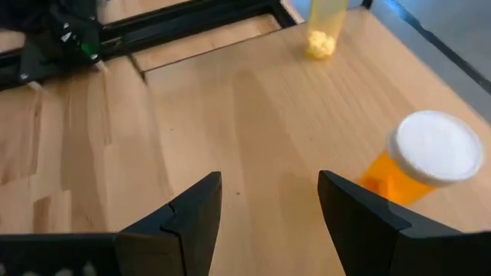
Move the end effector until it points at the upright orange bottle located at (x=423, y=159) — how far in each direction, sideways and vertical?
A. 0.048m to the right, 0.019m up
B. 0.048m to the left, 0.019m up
A. 0.048m to the right, 0.019m up

